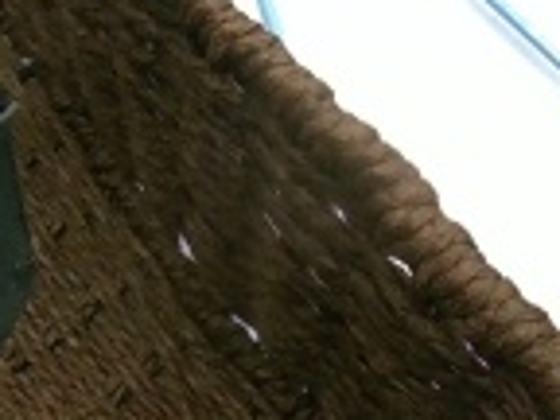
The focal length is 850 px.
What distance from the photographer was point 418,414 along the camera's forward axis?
6.01 inches

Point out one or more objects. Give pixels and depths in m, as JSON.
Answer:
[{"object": "basket", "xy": [301, 165], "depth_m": 0.135}]

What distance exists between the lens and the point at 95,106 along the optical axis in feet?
0.754

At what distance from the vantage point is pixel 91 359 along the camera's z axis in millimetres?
225

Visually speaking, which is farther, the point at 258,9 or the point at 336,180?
the point at 258,9

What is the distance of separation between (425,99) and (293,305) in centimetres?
12.7

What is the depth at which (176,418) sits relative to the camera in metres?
0.218

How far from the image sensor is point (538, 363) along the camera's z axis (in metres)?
0.109

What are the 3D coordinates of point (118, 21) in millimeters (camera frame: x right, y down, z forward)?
(-32, -38, 171)

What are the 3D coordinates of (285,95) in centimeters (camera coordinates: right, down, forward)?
(0.1, -1.8, 13.0)

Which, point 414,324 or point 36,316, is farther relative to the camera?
point 36,316

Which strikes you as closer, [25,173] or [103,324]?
[103,324]

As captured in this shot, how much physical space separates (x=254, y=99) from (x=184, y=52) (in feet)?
0.072

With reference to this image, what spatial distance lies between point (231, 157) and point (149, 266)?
0.288 feet

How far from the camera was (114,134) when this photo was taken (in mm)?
229

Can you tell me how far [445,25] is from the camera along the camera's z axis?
29.8 centimetres

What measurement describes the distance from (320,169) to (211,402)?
0.357 feet

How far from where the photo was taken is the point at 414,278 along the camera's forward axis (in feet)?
0.392
